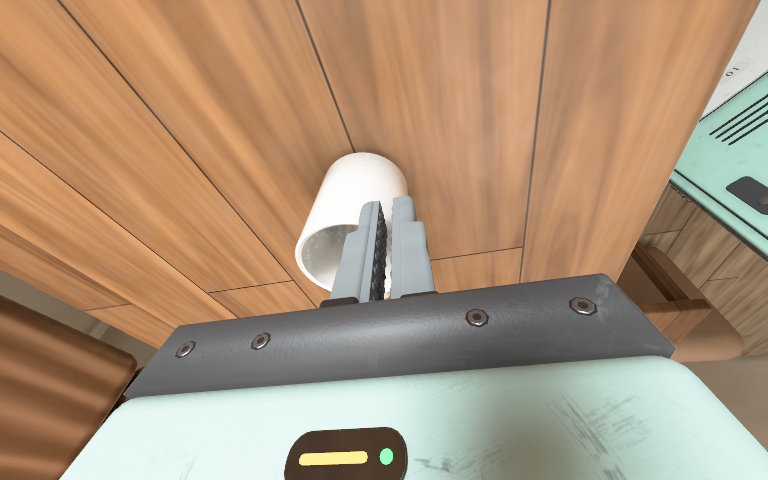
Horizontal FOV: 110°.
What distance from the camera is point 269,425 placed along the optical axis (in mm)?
48

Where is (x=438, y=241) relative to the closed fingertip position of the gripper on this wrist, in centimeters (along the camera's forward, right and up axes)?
(14.2, 5.6, -1.6)

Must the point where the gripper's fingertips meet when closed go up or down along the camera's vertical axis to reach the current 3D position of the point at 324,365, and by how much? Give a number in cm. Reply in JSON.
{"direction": "down", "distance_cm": 4.0}

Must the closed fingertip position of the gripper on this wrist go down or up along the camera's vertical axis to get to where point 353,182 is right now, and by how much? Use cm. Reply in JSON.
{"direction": "up", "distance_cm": 2.5}

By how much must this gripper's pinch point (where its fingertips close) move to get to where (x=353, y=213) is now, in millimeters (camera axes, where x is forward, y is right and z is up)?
(11, -22, 2)

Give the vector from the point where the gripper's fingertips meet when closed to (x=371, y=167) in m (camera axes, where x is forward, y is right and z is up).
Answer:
(0.053, -0.013, 0.040)

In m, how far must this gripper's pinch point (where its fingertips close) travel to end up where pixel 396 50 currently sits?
0.11

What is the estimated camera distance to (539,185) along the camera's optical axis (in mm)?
240

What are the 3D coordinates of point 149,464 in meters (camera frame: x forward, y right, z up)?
(0.047, -0.040, -0.039)

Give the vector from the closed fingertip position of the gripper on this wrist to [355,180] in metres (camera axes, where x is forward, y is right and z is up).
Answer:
(0.038, -0.023, 0.027)

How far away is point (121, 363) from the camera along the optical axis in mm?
625

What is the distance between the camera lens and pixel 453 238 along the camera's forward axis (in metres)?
0.29

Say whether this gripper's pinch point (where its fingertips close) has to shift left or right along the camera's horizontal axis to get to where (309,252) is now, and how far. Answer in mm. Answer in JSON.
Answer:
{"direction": "left", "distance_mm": 58}

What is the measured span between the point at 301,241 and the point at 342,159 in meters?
0.08

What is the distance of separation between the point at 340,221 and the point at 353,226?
0.337 ft

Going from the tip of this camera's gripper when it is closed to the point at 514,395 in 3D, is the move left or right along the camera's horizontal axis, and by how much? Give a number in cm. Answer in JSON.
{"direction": "right", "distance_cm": 1.8}

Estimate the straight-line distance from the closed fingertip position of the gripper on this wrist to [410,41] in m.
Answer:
0.11

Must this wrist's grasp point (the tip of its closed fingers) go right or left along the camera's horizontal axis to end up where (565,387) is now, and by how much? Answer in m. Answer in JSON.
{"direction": "right", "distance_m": 0.025}

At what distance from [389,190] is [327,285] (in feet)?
0.28

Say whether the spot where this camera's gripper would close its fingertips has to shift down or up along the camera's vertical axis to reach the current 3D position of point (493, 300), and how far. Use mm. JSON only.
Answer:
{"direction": "down", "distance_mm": 28}
